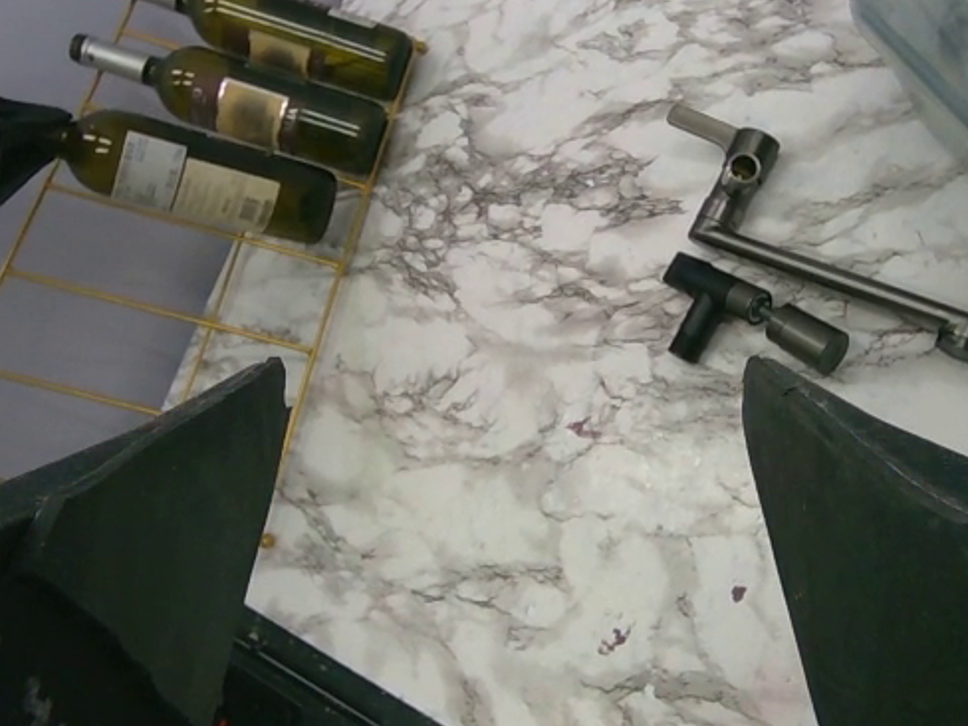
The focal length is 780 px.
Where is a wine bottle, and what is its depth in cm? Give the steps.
Pixel: (131, 157)
Edge pixels: (181, 217), (204, 133)
Apparent size = sqrt((204 - 181)**2 + (217 - 133)**2) = 87 px
True size ~ 7.8 cm
Distance from the camera = focal length * true size / apparent size = 780 * 7.8 / 87 = 69.9 cm
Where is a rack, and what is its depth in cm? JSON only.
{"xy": [352, 191], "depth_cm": 79.1}
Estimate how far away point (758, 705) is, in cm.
40.8
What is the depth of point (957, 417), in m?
0.41
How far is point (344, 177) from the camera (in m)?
0.79
